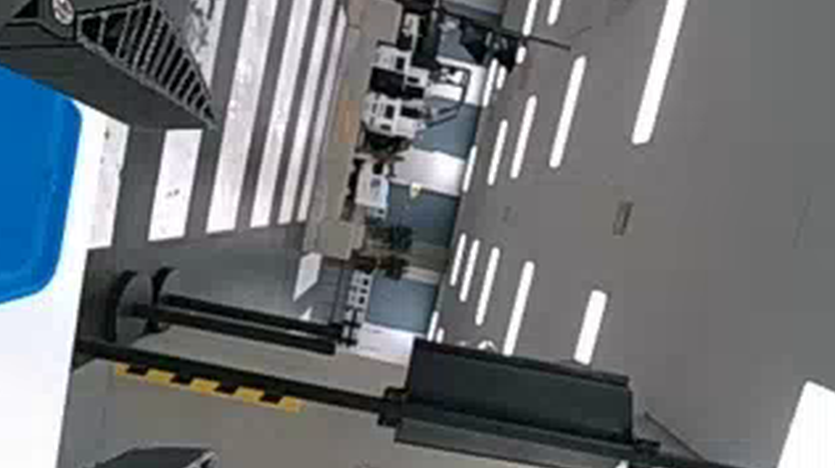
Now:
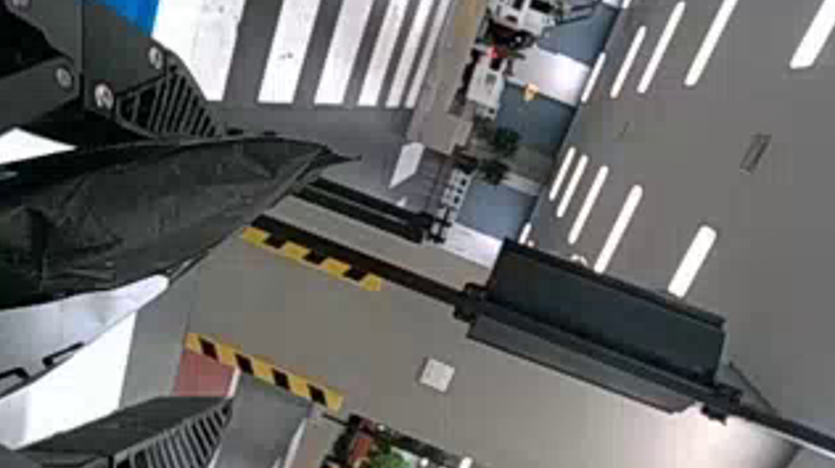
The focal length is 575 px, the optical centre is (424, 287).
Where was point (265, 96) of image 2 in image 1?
[155, 234]
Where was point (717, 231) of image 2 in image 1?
[607, 294]
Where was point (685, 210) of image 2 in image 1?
[576, 275]
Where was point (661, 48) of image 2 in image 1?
[524, 137]
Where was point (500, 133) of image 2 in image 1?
[393, 231]
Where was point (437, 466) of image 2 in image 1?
out of view
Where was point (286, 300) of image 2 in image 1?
[202, 437]
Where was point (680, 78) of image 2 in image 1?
[545, 161]
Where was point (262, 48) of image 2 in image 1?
[148, 191]
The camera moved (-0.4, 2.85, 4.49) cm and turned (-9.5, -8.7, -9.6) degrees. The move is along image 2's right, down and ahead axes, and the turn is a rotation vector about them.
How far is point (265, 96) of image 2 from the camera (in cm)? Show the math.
Match in image 1: (155, 234)
Lens distortion: small
Without the rotation = (155, 234) rotated by (9.5, 8.7, 9.6) degrees = (268, 105)
Parallax in y = 105 - 96 = 9 px, too small to triangulate
Depth by eye ≈ 240.8 cm
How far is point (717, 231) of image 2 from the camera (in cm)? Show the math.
Match in image 1: (607, 294)
Lens distortion: small
Without the rotation = (607, 294) rotated by (9.5, 8.7, 9.6) degrees = (715, 236)
Parallax in y = 236 - 231 = 5 px, too small to triangulate
Depth by eye ≈ 384.0 cm
